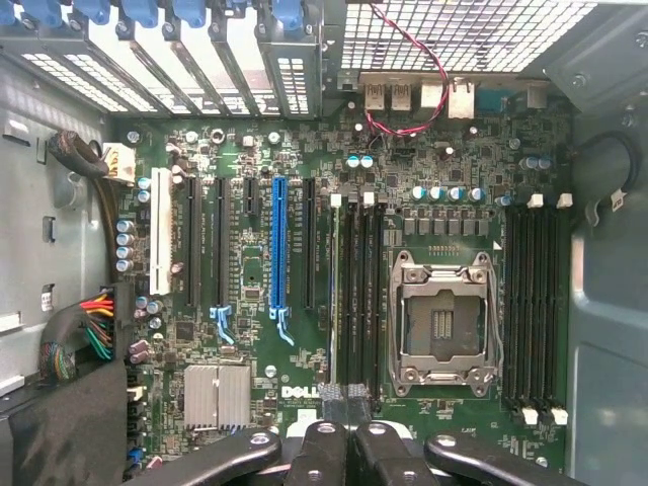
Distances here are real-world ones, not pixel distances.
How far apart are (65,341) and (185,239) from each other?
0.309ft

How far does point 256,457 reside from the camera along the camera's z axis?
0.090 m

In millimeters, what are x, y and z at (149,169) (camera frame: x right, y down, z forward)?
(-123, -55, 281)

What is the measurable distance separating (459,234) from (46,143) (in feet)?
0.860

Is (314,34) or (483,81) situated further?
(483,81)

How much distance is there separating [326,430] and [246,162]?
214mm

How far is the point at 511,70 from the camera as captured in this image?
0.797 feet

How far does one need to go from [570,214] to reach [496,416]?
0.505 ft

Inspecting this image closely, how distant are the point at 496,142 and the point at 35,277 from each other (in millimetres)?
301

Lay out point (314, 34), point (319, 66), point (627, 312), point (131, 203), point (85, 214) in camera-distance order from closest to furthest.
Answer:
point (314, 34) → point (319, 66) → point (627, 312) → point (85, 214) → point (131, 203)

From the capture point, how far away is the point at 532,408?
269mm

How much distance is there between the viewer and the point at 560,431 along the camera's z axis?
284mm

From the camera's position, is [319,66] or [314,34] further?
[319,66]

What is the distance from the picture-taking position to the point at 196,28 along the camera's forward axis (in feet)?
0.565

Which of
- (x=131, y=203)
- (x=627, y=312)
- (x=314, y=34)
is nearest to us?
(x=314, y=34)

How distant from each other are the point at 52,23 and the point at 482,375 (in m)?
0.312

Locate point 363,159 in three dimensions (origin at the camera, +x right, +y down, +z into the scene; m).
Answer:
(0.028, -0.061, 0.274)

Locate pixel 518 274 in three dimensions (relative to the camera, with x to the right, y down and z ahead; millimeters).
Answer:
(139, 19, 282)

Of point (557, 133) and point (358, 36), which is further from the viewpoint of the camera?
point (557, 133)

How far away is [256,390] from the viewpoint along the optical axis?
282 millimetres

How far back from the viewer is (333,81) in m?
0.258

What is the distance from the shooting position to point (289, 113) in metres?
0.269

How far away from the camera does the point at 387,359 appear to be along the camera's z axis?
0.920 ft
